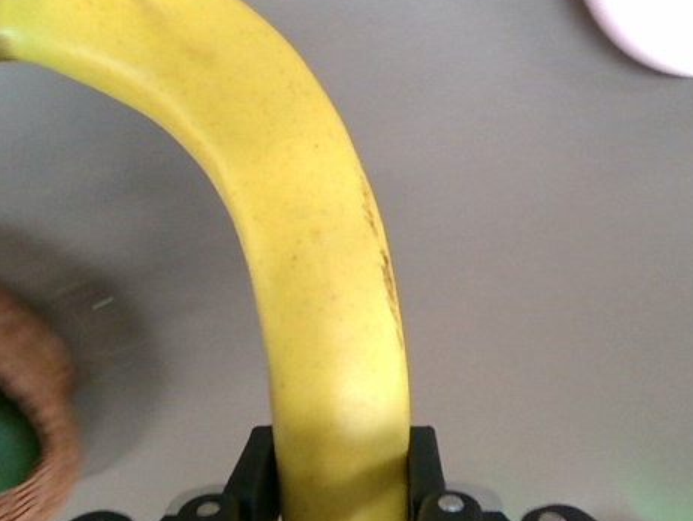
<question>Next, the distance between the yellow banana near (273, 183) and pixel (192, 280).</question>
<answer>304 mm</answer>
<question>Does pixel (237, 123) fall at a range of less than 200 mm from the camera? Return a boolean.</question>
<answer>true</answer>
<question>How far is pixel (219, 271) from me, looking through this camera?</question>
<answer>408 mm</answer>
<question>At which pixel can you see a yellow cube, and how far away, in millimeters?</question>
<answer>can't see any yellow cube</answer>
